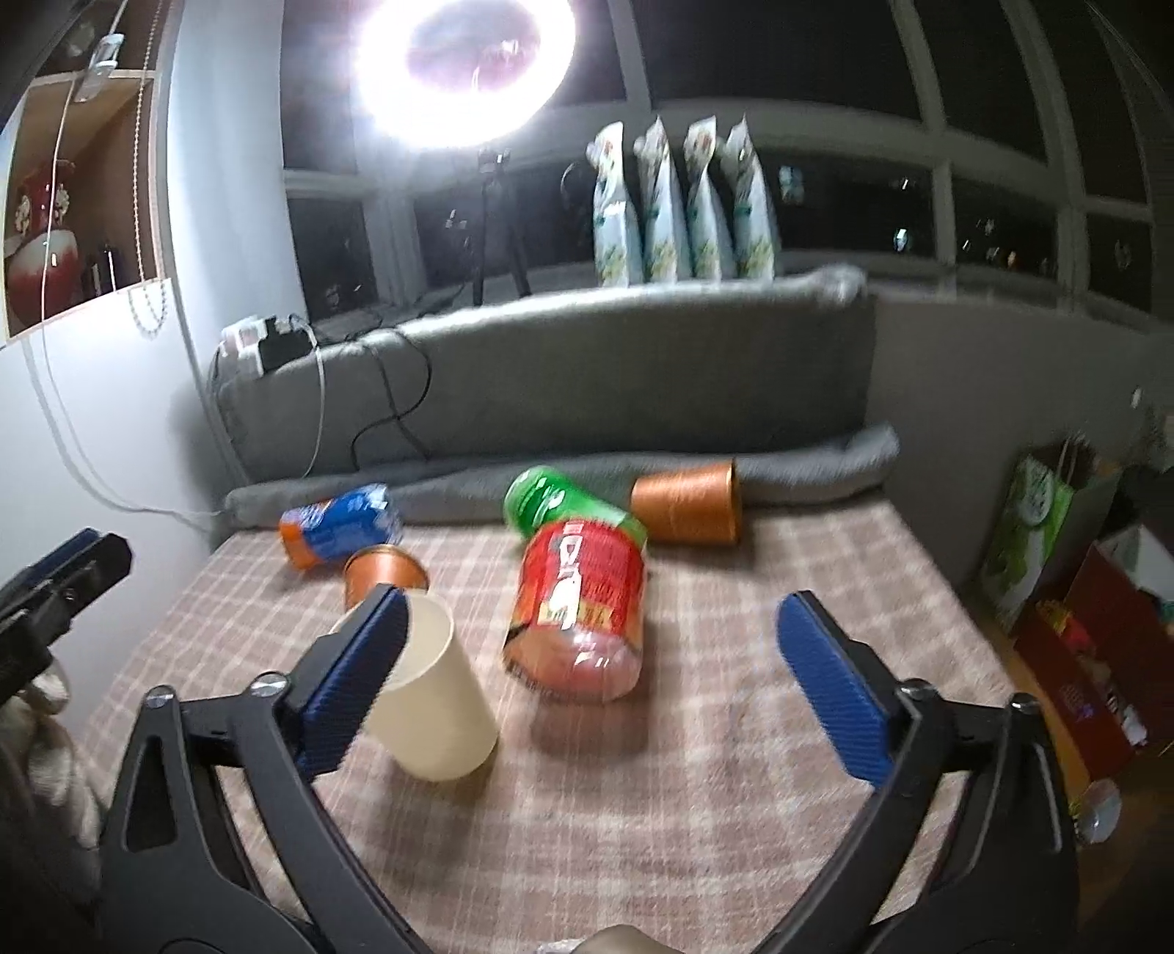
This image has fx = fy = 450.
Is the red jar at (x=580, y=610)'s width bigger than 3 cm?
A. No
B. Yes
B. Yes
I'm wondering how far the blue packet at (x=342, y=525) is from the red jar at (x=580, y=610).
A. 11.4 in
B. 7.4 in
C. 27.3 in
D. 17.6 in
A. 11.4 in
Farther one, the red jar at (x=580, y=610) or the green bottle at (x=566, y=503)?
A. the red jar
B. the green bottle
B. the green bottle
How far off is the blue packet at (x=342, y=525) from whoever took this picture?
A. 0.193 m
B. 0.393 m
B. 0.393 m
